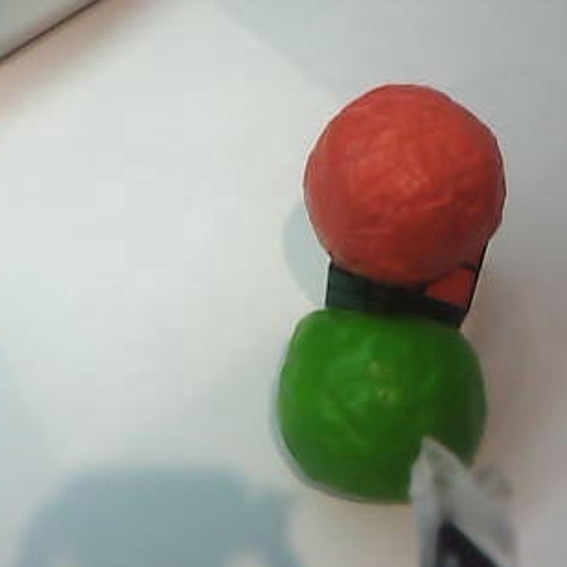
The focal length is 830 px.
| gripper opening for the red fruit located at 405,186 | 0.070m |
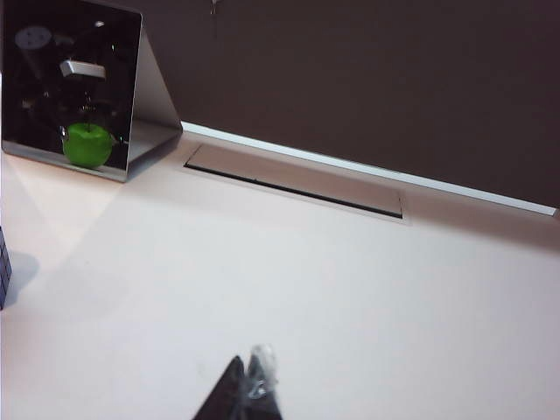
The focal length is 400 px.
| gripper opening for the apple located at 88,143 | 0.066m |
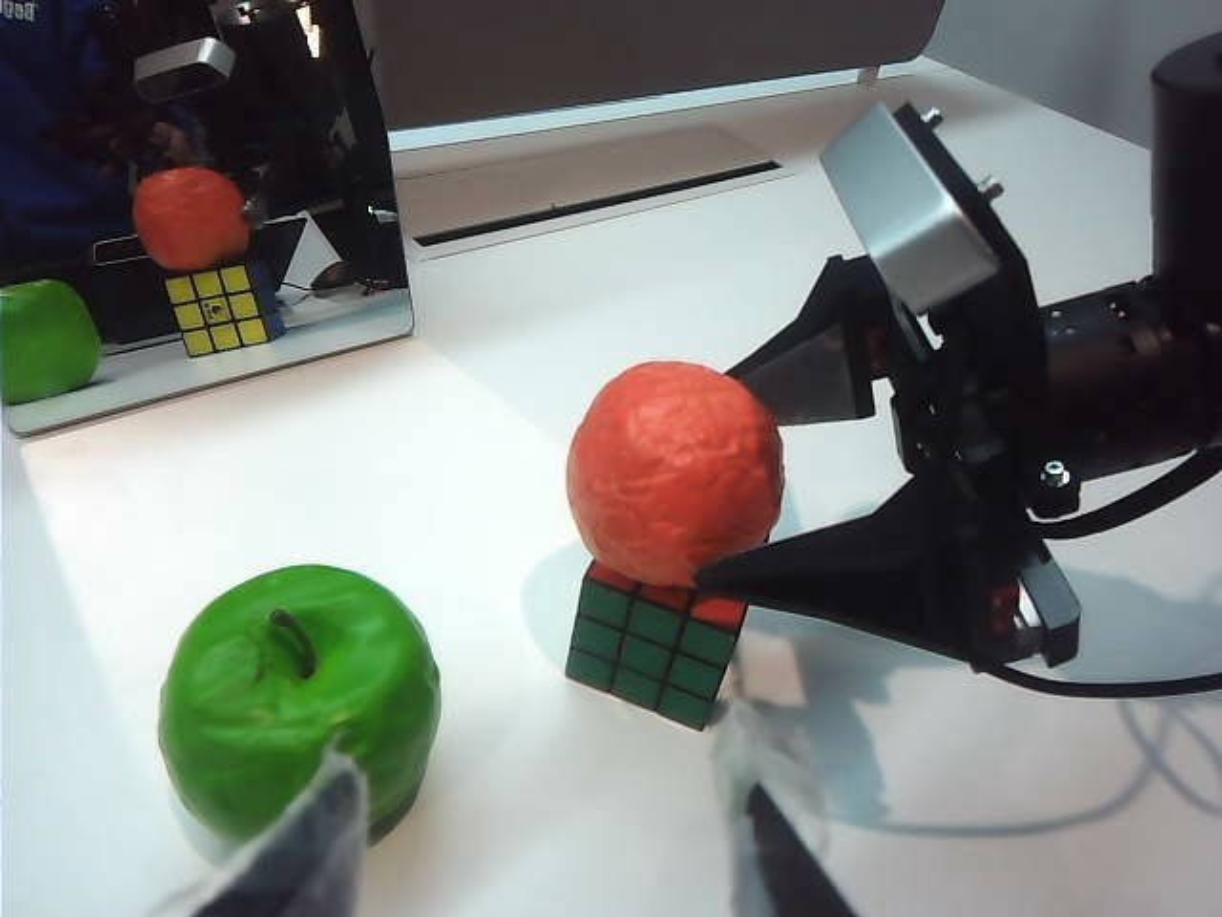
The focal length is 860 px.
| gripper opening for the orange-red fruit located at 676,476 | 0.069m |
